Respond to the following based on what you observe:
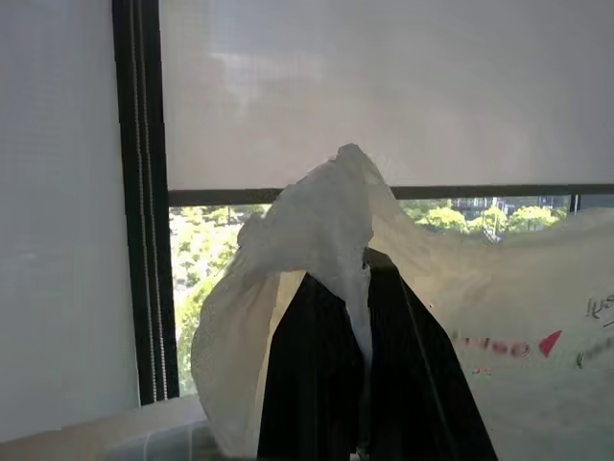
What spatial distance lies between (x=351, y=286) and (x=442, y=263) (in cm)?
8.9

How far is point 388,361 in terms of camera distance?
0.061m

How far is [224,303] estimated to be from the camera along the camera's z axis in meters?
0.109

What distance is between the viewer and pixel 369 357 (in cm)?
6.5

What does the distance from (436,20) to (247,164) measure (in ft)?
1.757

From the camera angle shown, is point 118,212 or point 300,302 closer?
point 300,302

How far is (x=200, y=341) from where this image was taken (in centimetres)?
11.3

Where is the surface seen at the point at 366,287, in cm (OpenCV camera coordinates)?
(1.1, 1.0, 7.0)

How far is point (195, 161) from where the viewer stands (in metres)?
0.718

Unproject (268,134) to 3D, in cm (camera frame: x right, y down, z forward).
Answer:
(-7.8, -19.6, 75.4)

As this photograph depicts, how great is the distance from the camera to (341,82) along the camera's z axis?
781mm

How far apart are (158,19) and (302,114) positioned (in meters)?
0.304

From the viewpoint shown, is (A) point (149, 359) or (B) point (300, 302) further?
(A) point (149, 359)

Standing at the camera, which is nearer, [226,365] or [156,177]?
[226,365]

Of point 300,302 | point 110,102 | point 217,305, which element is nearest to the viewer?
point 300,302

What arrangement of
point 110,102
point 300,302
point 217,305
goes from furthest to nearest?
1. point 110,102
2. point 217,305
3. point 300,302

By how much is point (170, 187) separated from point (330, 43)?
0.430 metres

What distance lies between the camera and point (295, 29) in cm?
72.6

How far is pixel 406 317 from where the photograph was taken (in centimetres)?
6.7

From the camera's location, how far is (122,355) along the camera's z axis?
2.270 feet

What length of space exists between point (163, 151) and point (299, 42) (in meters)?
0.341

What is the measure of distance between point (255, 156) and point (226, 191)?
9.2 cm

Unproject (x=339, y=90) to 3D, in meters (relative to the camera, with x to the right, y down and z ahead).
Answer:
(0.067, -0.297, 0.783)
